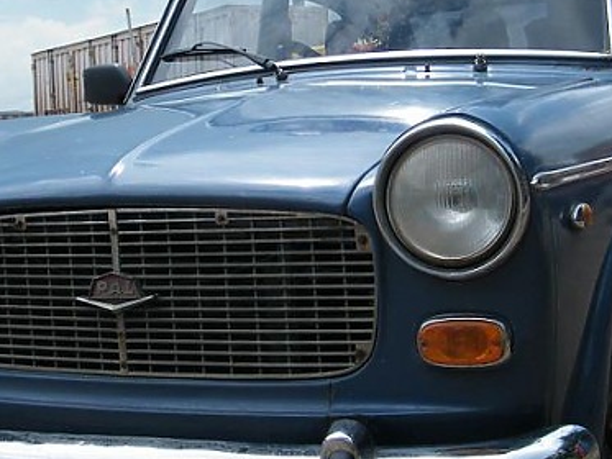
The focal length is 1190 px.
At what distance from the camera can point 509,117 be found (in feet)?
7.97

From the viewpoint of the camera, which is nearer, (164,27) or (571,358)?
(571,358)

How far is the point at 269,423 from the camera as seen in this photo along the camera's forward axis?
2.43 m

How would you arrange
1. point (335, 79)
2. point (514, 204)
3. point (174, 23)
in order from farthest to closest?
point (174, 23), point (335, 79), point (514, 204)

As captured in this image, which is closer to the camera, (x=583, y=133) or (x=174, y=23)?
(x=583, y=133)

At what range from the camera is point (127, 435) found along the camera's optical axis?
257cm

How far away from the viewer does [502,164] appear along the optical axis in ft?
7.50

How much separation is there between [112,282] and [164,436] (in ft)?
1.14

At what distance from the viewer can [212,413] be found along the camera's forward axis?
248 centimetres

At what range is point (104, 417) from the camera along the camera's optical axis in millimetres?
2592

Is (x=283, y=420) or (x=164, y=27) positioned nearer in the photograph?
(x=283, y=420)

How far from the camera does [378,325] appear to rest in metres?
2.39

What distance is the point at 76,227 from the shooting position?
2607mm

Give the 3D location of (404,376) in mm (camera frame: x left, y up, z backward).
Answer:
(-195, -290, -2379)

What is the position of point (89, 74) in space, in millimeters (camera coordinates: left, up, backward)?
(766, 549, -4218)

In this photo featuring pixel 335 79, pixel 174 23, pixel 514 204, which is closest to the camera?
pixel 514 204

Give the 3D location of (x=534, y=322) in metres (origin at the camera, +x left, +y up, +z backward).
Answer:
(-0.45, -0.18, -2.35)

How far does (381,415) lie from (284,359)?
0.23m

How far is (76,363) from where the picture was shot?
8.72 ft

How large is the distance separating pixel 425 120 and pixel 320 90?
911 millimetres

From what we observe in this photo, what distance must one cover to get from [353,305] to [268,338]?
0.20 meters

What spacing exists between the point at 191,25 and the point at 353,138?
5.79ft

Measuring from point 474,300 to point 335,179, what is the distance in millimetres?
367
